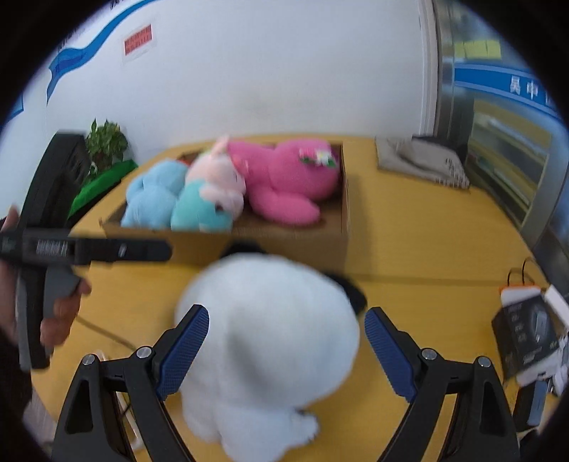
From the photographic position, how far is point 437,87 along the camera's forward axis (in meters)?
0.575

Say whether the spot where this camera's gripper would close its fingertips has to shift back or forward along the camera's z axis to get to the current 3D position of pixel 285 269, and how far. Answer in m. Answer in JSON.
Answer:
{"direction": "forward", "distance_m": 0.042}

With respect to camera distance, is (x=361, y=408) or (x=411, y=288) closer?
(x=361, y=408)

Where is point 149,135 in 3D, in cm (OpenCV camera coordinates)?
(-80.5, -64.9, 98.5)

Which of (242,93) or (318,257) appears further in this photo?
(242,93)

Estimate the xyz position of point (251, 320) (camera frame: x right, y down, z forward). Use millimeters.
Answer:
(-24, 50, 139)

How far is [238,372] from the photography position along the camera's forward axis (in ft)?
0.429

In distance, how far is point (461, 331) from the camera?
0.682 feet

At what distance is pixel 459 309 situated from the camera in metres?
0.233

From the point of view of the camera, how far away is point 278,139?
0.842 metres

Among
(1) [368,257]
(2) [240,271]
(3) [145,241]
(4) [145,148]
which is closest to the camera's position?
(3) [145,241]

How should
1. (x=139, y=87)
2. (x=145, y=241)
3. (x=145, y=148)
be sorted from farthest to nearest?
(x=145, y=148)
(x=139, y=87)
(x=145, y=241)

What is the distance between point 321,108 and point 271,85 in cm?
23.9

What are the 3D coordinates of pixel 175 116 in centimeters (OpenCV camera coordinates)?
(-58.6, -68.0, 89.5)

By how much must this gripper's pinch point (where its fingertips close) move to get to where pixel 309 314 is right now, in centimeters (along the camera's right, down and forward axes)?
(1.5, 1.1, 1.9)

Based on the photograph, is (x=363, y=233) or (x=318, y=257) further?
(x=363, y=233)

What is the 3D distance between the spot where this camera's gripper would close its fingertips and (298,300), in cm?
2.4

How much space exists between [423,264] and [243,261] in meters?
0.286

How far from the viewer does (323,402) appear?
0.598 feet

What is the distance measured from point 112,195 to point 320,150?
2.604 ft

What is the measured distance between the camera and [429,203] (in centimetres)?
42.7

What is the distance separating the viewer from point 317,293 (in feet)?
0.533

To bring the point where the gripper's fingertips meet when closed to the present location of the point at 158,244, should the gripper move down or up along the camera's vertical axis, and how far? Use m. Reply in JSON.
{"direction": "up", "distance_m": 0.038}

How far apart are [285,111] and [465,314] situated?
953 mm

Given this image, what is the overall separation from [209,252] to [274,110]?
812 mm

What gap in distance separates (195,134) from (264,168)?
83.6 centimetres

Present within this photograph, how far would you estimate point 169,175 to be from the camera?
362mm
